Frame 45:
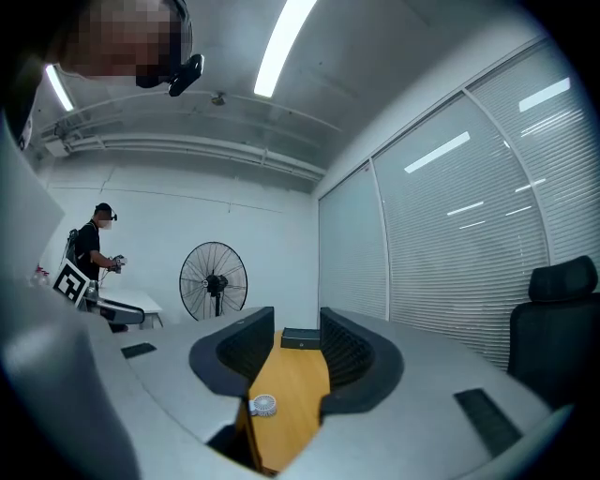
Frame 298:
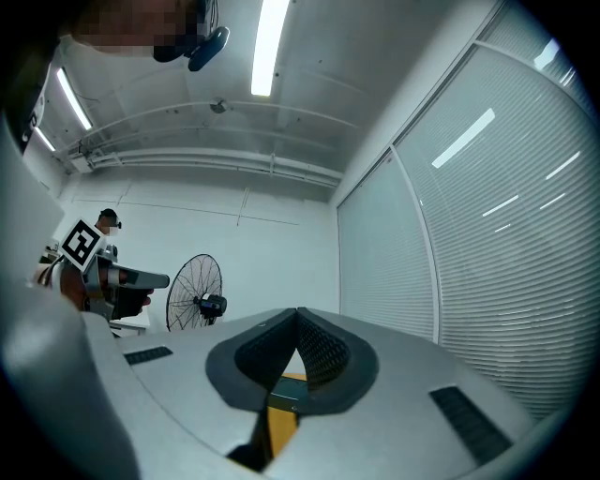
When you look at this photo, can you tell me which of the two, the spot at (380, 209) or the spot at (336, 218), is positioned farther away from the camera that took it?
The spot at (336, 218)

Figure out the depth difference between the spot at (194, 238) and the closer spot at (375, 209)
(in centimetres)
48 cm

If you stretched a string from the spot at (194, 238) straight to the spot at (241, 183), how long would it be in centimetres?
119 cm

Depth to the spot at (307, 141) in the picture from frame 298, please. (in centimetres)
204 cm

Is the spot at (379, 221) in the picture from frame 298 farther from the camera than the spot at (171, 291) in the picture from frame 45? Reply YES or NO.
NO

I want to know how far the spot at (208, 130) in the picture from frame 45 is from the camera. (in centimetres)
199 cm

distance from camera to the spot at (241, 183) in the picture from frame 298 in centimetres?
225 cm

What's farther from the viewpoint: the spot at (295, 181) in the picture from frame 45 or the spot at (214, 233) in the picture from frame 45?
The spot at (295, 181) in the picture from frame 45

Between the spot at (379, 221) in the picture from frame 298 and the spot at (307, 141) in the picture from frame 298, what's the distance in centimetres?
177 cm

